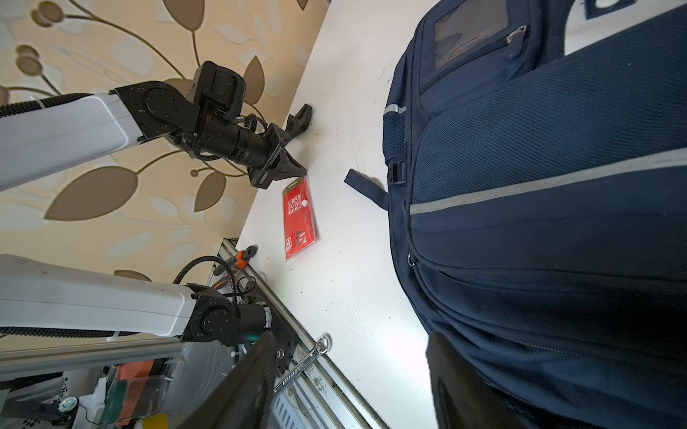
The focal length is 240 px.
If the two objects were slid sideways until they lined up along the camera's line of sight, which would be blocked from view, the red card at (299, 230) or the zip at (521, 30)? the red card
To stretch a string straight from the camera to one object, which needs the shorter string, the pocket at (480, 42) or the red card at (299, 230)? the pocket
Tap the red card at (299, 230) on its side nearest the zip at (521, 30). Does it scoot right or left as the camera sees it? left
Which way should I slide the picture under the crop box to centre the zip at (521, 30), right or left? left
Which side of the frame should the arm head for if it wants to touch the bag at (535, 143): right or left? right
